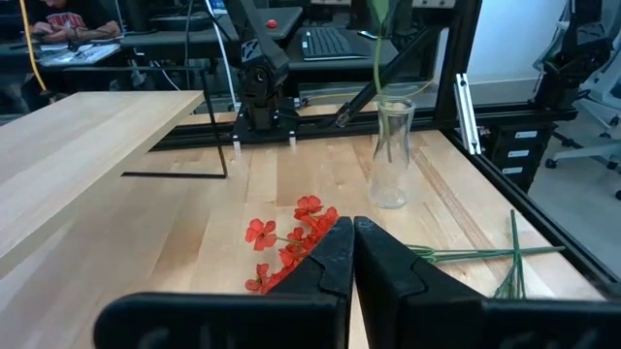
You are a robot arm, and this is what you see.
Edge to edge, the vase spans 45mm.
The distance from the camera to the vase is 376mm.
End to end, the vase spans about 153mm.
Along the camera's viewing axis, the bloom near (x=259, y=232) is 357mm out.
